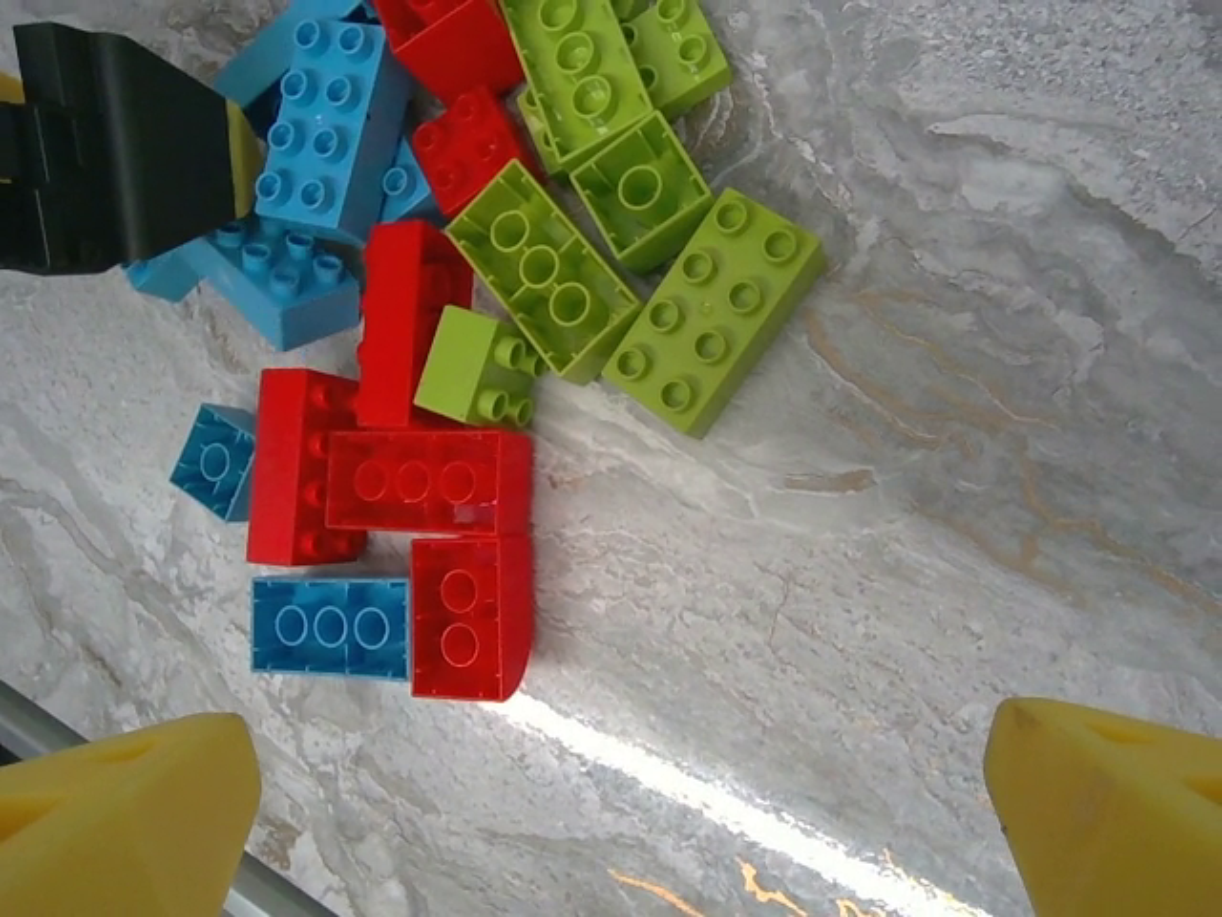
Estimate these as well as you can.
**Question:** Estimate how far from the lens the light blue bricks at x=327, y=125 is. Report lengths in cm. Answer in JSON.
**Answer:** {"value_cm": 23.0}

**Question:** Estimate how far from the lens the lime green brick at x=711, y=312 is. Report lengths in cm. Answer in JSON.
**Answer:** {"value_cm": 20.6}

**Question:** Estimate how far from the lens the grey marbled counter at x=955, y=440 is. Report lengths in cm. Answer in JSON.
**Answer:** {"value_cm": 20.0}

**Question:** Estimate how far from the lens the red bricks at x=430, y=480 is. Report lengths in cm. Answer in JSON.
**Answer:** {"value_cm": 23.2}

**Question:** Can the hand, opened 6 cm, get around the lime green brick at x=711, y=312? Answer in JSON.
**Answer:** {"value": true}

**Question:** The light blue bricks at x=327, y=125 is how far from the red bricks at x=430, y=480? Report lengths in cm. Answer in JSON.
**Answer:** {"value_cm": 11.5}

